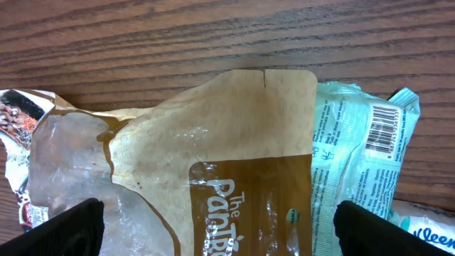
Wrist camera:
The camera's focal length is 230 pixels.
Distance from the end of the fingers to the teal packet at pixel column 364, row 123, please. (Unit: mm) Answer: 86
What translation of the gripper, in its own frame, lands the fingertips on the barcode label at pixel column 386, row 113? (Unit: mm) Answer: right by 84, then up by 28, then forward by 41
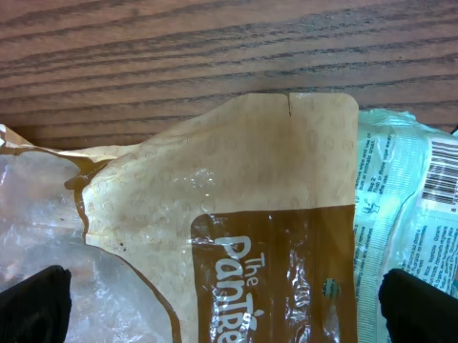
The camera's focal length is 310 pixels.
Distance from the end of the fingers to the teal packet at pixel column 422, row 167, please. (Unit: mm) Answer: 86
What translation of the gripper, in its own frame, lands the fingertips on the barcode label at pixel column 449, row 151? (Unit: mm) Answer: right by 84, then up by 28, then forward by 41
